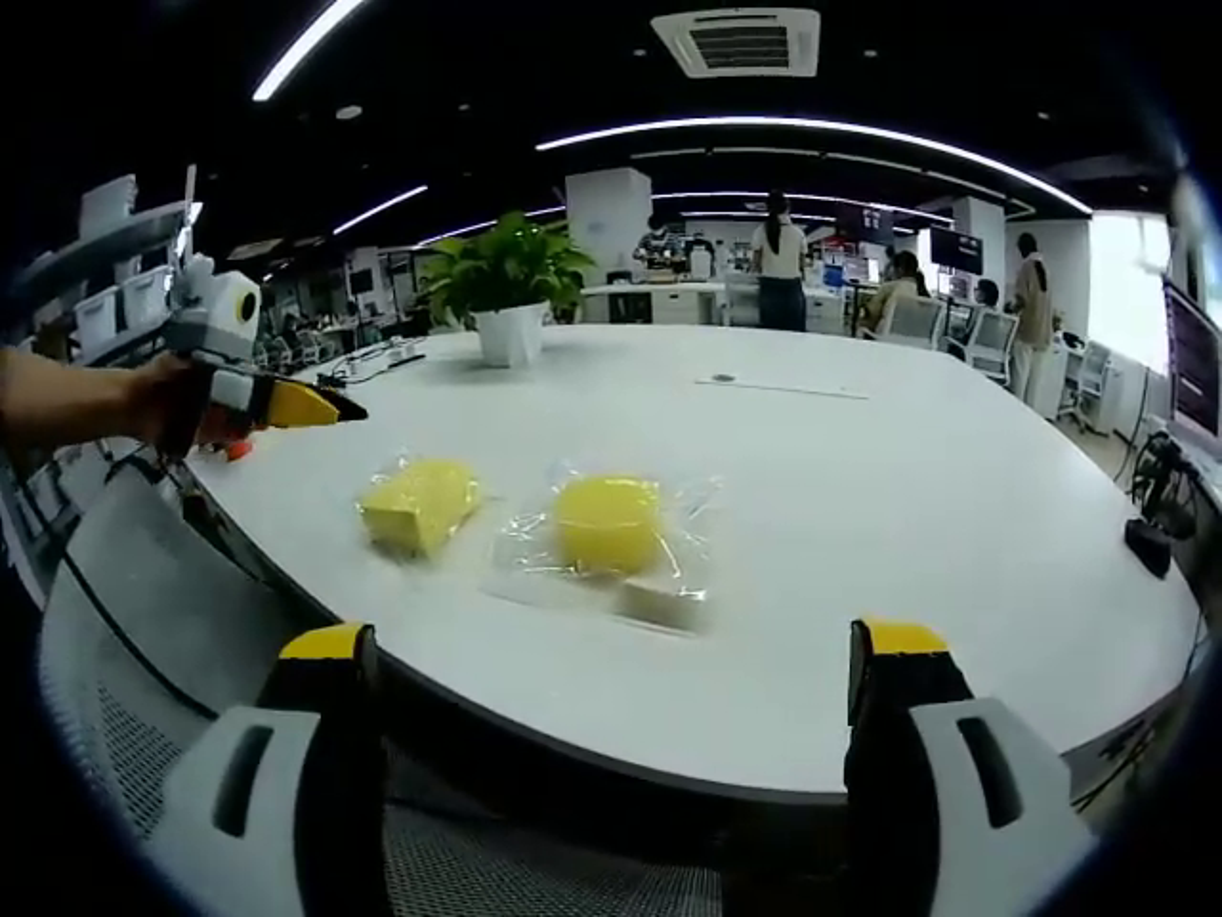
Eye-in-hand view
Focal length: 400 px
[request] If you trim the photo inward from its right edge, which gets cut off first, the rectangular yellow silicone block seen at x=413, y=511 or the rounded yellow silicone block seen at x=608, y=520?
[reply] the rounded yellow silicone block
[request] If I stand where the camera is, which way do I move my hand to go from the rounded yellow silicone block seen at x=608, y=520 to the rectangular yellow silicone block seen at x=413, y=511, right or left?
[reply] left
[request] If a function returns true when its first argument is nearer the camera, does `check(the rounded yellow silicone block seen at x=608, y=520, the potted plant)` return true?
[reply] yes
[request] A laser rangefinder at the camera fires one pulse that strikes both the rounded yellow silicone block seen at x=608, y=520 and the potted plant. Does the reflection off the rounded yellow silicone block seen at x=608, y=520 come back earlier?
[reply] yes
